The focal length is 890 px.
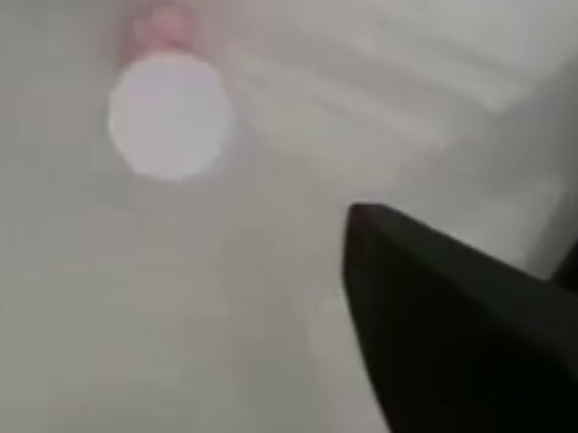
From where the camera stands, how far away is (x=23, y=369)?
28.6 centimetres

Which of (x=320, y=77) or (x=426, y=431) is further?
(x=320, y=77)

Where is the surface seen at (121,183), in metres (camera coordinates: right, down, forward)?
(-0.050, -0.009, 0.259)

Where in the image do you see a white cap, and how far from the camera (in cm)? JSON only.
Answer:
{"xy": [170, 110], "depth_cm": 18.7}

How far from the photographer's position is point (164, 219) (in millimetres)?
266

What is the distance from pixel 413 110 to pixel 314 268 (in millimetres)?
57

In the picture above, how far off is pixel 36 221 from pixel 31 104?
38 mm

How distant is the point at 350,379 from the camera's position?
30.0cm

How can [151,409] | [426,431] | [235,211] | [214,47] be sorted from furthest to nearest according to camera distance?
[151,409] > [235,211] > [214,47] > [426,431]

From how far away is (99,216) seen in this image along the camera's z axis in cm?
26.4

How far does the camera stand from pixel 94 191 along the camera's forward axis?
0.259 metres

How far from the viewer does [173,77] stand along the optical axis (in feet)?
0.604

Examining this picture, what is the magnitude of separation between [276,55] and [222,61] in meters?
0.015

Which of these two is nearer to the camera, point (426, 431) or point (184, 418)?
point (426, 431)

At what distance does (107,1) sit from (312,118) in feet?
0.219

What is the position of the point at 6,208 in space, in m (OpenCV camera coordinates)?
(-0.085, -0.002, 0.259)

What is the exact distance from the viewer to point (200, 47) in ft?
0.797

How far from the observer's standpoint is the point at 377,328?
0.336ft
